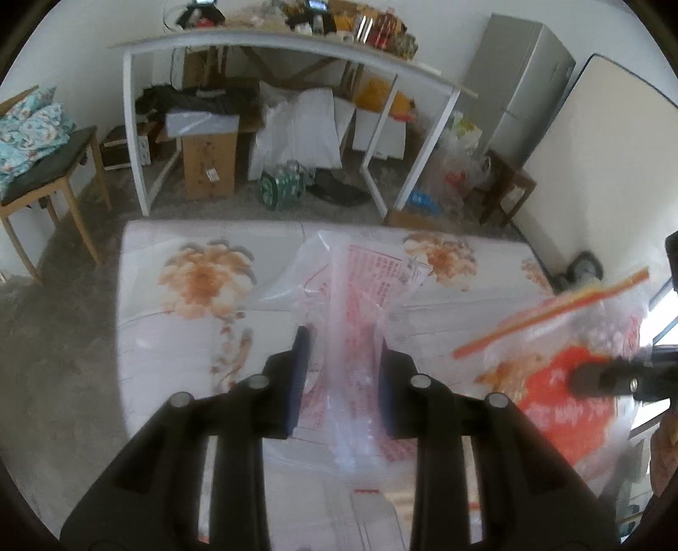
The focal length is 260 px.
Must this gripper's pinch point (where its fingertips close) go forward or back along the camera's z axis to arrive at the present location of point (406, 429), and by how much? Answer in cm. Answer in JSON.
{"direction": "back", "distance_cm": 6.6}

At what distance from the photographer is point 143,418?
0.152 meters

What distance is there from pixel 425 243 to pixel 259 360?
0.959ft

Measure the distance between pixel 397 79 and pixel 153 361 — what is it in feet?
4.772

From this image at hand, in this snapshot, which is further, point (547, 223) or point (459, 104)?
point (459, 104)

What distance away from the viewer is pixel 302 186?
1.073 meters

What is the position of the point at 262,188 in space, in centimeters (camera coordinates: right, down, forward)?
(-32.8, -34.5, 102.2)

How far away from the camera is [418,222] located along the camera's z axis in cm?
101.6

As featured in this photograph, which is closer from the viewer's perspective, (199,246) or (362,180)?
(199,246)

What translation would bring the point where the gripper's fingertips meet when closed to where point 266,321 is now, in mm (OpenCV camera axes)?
(-68, 12, 100)

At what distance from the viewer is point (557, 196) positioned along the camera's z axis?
132.1 cm

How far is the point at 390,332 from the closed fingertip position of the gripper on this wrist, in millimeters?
150

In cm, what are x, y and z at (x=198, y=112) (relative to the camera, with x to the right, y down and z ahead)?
(-50.8, -56.8, 70.4)

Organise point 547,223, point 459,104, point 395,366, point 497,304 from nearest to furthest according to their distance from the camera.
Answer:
1. point 395,366
2. point 497,304
3. point 547,223
4. point 459,104

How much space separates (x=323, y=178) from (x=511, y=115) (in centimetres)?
149.4

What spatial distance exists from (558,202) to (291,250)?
1957 millimetres

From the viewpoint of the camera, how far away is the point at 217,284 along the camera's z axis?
0.240 metres

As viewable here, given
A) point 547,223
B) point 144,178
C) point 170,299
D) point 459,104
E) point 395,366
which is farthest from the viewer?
point 459,104

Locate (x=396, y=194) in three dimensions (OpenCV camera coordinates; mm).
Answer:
(328, -446, 1448)

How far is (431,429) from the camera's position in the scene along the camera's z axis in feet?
0.178

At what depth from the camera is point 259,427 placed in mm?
62

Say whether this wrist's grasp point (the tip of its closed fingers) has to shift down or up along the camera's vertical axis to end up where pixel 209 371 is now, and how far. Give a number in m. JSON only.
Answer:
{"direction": "down", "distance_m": 0.048}

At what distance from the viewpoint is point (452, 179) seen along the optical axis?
1458 millimetres

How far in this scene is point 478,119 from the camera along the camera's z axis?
158.0 centimetres

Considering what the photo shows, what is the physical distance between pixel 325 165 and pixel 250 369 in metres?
1.324

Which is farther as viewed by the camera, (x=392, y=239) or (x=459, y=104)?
(x=459, y=104)

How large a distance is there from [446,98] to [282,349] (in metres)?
0.944
